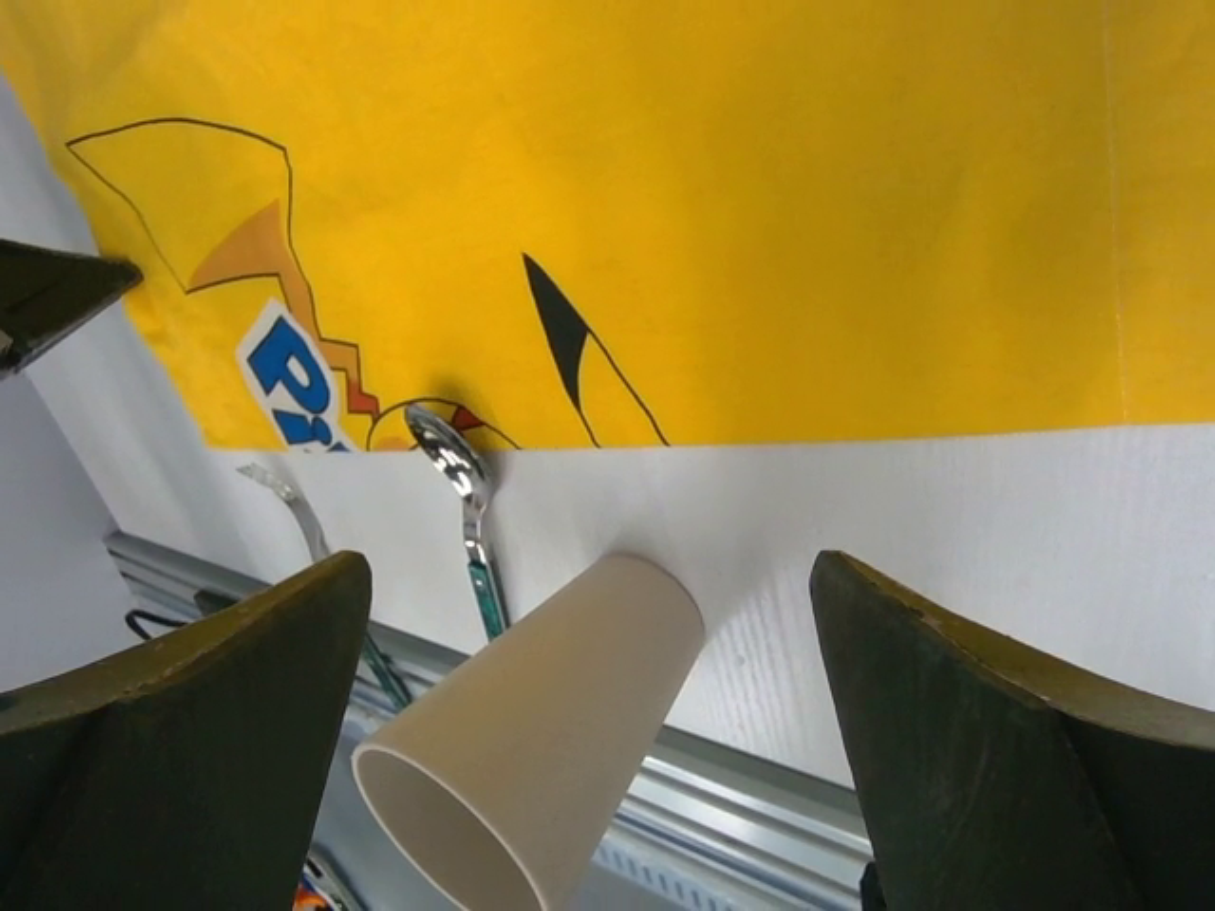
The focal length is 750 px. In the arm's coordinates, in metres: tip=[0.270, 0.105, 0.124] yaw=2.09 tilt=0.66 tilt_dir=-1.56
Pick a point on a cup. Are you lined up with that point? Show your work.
Cup: pixel (496, 782)
Where the gripper would land if lowered vertically: (794, 369)
Gap right in the picture: about -0.034 m
Gap up in the picture: about -0.102 m
Picture right, in the arm's axes = (cos(yaw), sin(yaw)) = (cos(2.09), sin(2.09)) = (-0.496, 0.868)
Picture up, in the arm's axes = (-sin(yaw), cos(yaw)) = (-0.868, -0.496)
Move = gap right * picture right + gap up * picture up = -0.034 * (-0.496, 0.868) + (-0.102) * (-0.868, -0.496) = (0.105, 0.021) m
New position = tip + move = (0.270, 0.105) + (0.105, 0.021) = (0.375, 0.126) m
Distance to move = sqrt(0.105^2 + 0.021^2) = 0.107 m
Lined up (within 0.02 m)? 0.107 >= 0.02, so no
